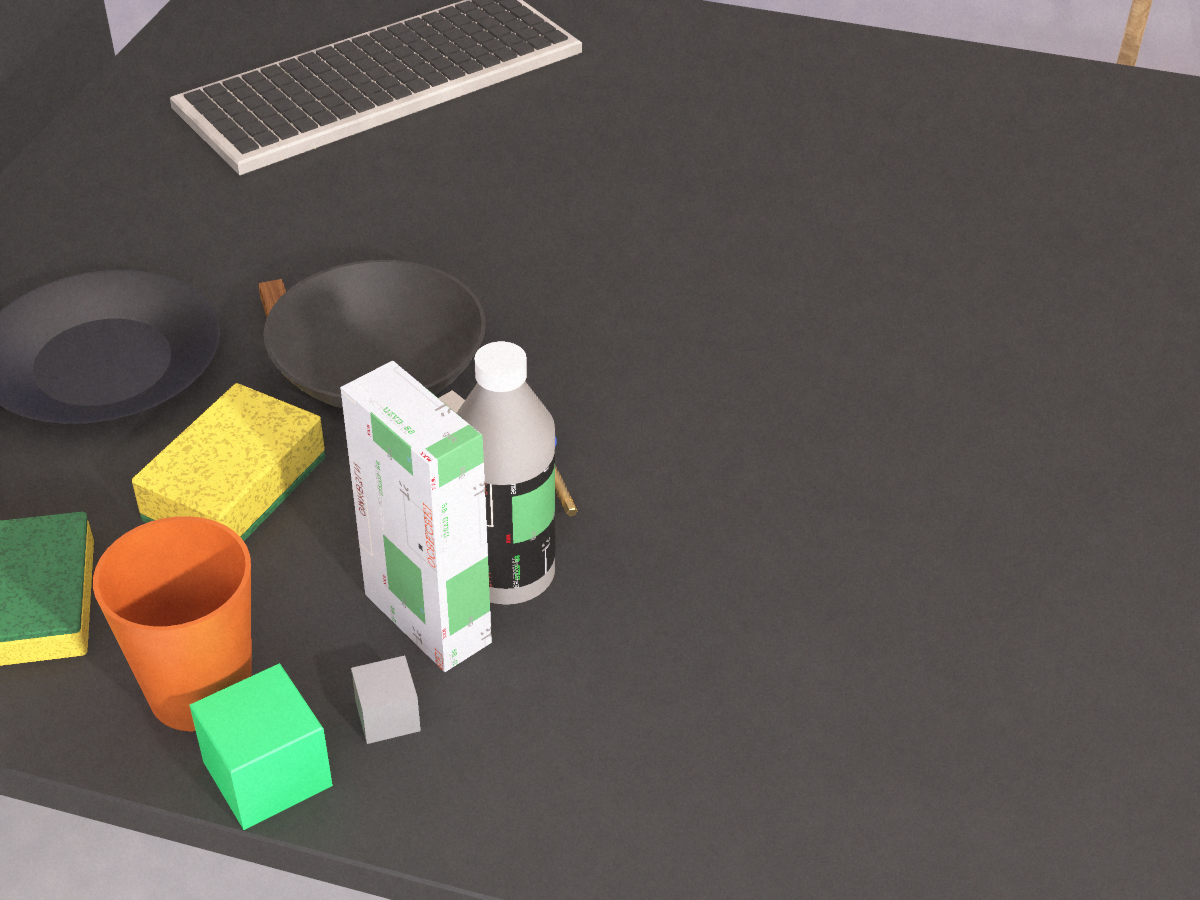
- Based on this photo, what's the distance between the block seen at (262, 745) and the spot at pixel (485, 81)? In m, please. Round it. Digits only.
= 0.8
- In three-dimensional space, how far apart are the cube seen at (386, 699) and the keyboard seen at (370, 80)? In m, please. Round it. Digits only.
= 0.7
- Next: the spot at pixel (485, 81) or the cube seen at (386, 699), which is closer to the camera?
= cube seen at (386, 699)
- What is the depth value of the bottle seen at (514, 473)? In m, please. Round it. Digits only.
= 1.0
